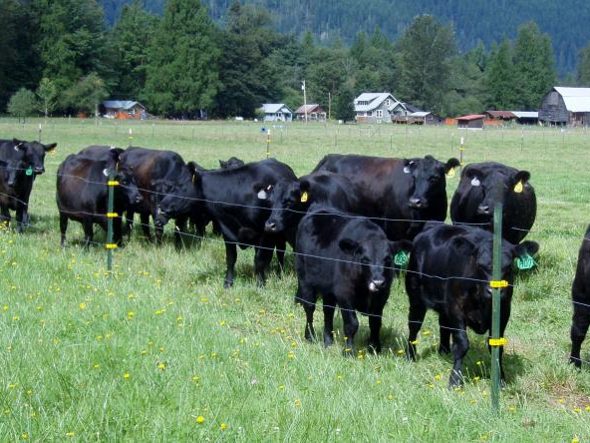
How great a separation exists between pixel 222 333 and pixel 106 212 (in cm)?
666

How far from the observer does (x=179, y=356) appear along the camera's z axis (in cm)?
692

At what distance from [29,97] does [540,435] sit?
260 feet

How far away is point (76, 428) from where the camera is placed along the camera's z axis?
5338 millimetres

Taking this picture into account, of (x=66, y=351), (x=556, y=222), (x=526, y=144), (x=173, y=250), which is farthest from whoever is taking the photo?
(x=526, y=144)

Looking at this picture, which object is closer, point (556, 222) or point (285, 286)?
point (285, 286)

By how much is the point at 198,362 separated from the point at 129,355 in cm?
56

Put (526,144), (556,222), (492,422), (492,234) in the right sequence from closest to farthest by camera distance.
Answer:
(492,422)
(492,234)
(556,222)
(526,144)

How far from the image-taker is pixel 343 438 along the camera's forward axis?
5298mm

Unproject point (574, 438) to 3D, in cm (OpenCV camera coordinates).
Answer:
(180, 140, 569)

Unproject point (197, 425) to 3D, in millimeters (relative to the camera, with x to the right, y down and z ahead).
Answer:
(-586, 1231, 5412)

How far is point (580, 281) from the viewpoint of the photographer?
337 inches

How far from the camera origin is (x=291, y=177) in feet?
44.2

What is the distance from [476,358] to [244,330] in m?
2.34

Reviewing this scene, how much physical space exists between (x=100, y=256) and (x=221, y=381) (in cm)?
742

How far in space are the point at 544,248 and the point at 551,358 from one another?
440cm

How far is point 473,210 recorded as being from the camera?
499 inches

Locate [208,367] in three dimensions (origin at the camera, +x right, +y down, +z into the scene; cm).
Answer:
(-64, 108, 662)

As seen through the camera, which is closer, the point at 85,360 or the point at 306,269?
the point at 85,360

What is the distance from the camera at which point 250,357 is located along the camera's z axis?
7.11 m

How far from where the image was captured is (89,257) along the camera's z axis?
12.6 m

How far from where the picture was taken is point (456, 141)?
5209cm

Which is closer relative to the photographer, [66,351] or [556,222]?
[66,351]
